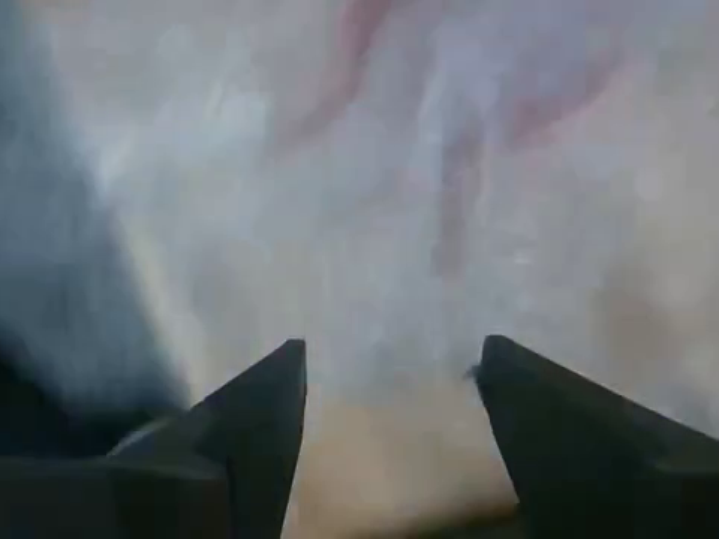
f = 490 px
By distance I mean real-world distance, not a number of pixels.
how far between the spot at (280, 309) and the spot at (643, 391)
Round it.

0.20 meters

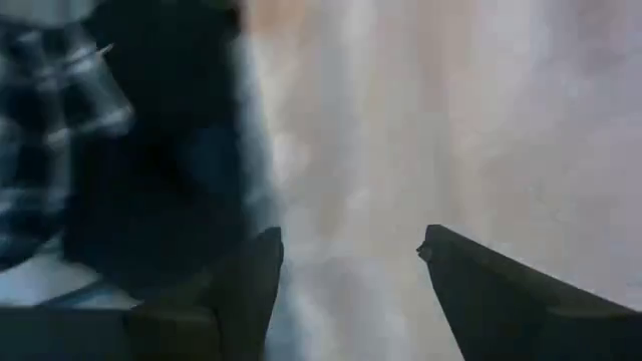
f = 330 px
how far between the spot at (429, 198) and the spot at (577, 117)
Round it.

0.08 meters

